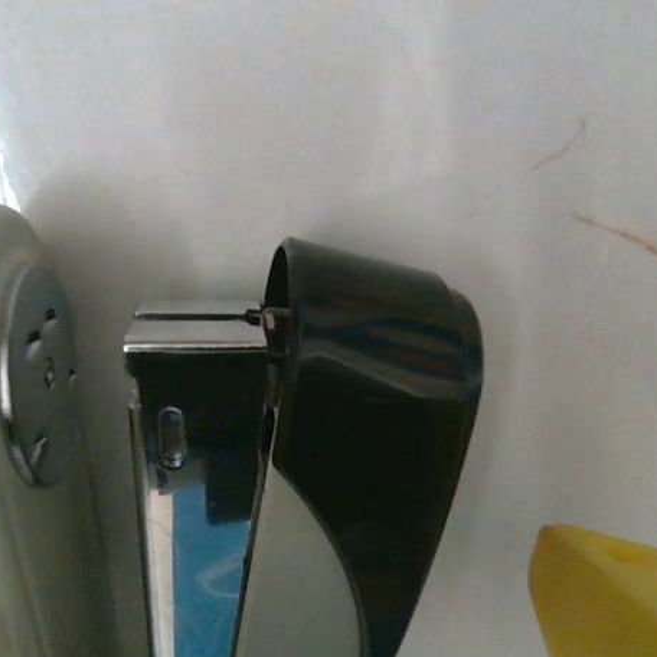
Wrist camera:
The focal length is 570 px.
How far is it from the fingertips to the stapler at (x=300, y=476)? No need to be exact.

3 centimeters.

